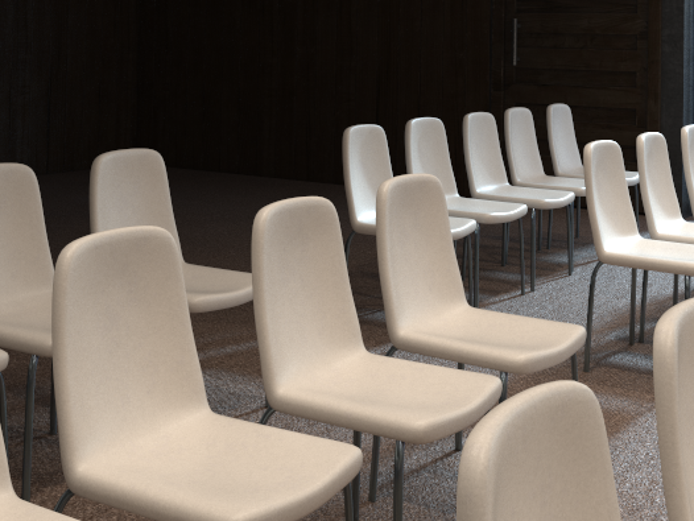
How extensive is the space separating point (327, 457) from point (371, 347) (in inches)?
103

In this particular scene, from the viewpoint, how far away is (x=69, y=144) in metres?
10.8

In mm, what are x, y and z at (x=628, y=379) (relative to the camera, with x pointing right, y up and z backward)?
(1104, -451, -4727)

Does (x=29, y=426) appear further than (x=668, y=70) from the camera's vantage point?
No

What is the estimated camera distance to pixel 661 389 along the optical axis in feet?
5.96

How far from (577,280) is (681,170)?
2.52m

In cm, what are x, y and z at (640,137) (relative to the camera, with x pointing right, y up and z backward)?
(133, 54, -522)

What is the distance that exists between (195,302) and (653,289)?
3.26 m

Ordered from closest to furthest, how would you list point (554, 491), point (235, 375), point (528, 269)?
point (554, 491) < point (235, 375) < point (528, 269)

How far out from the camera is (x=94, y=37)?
35.5 ft

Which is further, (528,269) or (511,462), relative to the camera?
(528,269)

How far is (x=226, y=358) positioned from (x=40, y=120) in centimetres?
617

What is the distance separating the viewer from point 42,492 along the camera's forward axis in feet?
11.7

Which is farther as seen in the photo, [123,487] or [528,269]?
[528,269]

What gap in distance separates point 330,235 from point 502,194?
345 centimetres

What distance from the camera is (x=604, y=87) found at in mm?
8818

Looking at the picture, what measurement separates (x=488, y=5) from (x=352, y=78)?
1.45 metres

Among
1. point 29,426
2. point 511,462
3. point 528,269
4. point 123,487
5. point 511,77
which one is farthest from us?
point 511,77

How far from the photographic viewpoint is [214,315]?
5.61 meters

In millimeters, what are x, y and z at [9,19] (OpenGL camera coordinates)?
(-2950, 2073, -9953)

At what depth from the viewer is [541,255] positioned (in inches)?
284

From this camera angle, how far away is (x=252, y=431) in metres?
2.64

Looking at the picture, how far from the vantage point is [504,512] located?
56.3 inches
